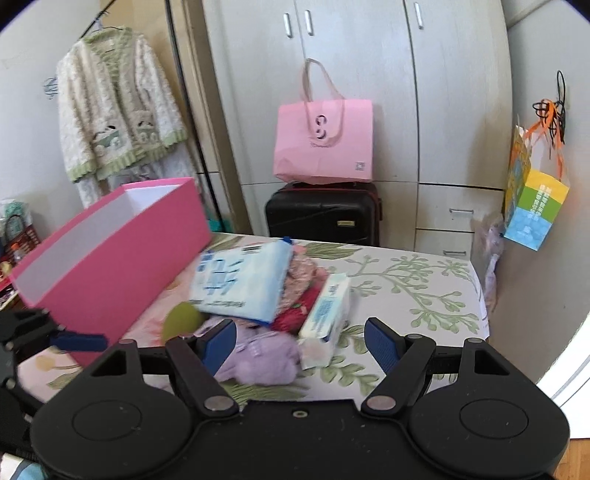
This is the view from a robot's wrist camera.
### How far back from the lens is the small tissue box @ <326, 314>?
About 21.6 centimeters from the camera.

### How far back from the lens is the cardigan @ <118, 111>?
About 78.7 centimeters from the camera.

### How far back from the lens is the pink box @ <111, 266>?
About 25.6 centimeters from the camera.

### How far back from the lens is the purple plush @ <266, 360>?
About 19.9 centimeters from the camera.

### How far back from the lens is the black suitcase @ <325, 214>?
About 80.8 centimeters from the camera.

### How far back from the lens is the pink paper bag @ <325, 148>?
About 78.0 centimeters from the camera.

